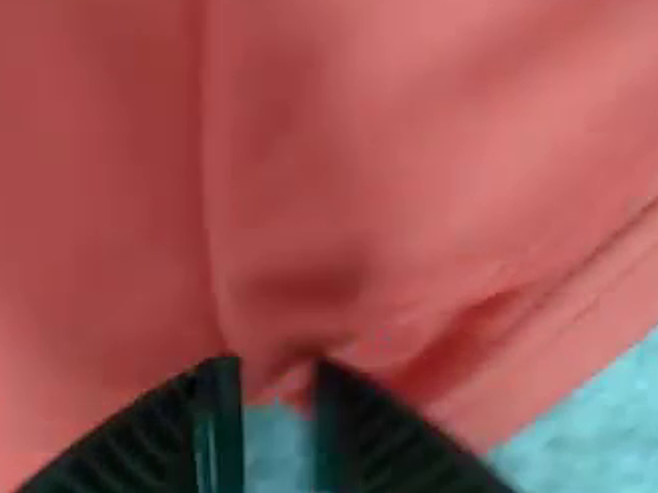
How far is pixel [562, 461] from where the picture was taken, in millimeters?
It's roughly 166 mm from the lens.
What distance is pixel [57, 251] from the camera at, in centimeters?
About 13.5 cm.
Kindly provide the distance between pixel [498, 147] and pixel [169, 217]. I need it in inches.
That's roughly 1.9 in.
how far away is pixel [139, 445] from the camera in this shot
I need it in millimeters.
I'd say 112 mm.
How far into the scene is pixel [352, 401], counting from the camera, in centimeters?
12.5 cm, roughly.
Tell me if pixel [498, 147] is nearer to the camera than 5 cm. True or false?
False.
